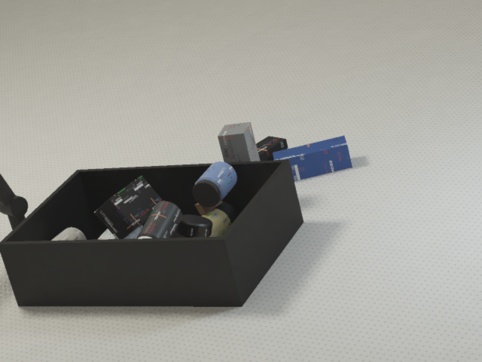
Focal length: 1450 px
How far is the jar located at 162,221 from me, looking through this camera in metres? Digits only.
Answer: 3.31
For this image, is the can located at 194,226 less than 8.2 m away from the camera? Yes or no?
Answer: Yes.
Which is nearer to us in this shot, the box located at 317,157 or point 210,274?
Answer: point 210,274
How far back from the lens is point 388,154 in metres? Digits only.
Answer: 3.79
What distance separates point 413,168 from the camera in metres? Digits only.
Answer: 3.68
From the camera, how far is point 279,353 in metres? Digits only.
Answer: 2.99
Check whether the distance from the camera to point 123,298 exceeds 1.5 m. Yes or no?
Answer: Yes.
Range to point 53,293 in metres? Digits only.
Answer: 3.42
